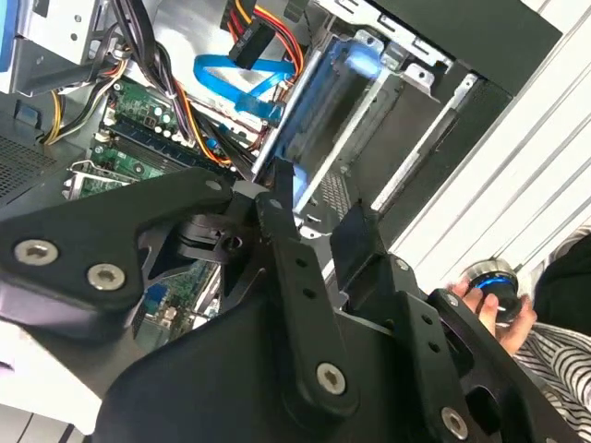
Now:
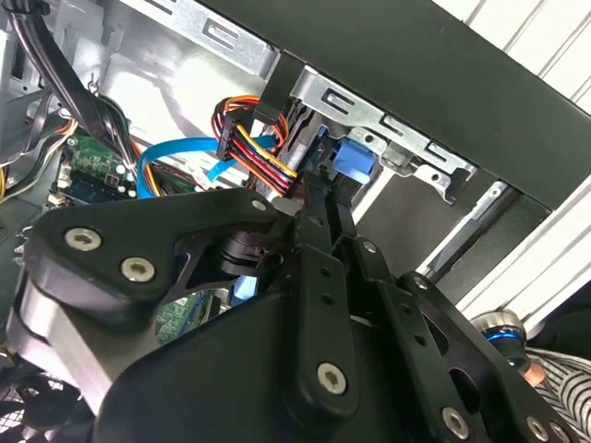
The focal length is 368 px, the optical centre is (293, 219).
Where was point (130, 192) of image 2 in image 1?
[165, 132]
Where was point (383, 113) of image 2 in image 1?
[380, 13]
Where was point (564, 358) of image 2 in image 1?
[561, 328]
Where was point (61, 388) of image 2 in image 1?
hidden
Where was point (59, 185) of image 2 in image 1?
[106, 123]
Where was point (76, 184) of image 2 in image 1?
[119, 123]
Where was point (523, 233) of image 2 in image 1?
[491, 117]
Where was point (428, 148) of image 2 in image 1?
[415, 43]
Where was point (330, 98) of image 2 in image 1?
[340, 0]
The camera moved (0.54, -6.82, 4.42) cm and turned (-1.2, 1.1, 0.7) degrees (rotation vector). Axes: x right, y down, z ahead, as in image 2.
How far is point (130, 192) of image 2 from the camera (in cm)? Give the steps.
Same point in image 1: (165, 132)
Lens distortion: small
Without the rotation = (165, 132) rotated by (1.2, -1.1, -0.7) degrees = (155, 125)
Shift in y = 125 - 192 = -67 px
Pixels from centre = 125 - 219 = -94 px
Depth = (focal length * move down - pixels from centre * move ahead) / shift = (368 * (-6.82) - (-94) * 4.42) / (-67) = (-2509.76 - (-415.48)) / (-67) = -2094.28 / (-67) = 31.3 cm
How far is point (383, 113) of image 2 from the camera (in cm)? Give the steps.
Same point in image 1: (380, 13)
Lens distortion: small
Without the rotation = (380, 13) rotated by (1.2, -1.1, -0.7) degrees = (371, 3)
Shift in y = 3 - 113 = -110 px
Pixels from centre = 3 - 219 = -216 px
Depth = (focal length * move down - pixels from centre * move ahead) / shift = (368 * (-6.82) - (-216) * 4.42) / (-110) = (-2509.76 - (-954.72)) / (-110) = -1555.04 / (-110) = 14.1 cm
